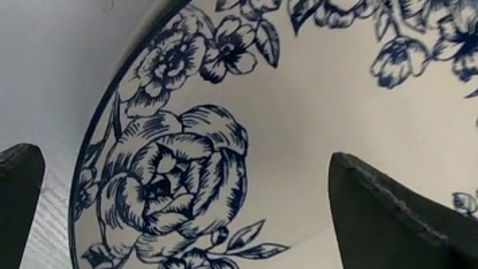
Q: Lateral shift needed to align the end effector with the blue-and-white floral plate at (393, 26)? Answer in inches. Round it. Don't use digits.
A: right: three inches
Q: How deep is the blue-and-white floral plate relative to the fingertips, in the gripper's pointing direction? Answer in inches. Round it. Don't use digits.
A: three inches
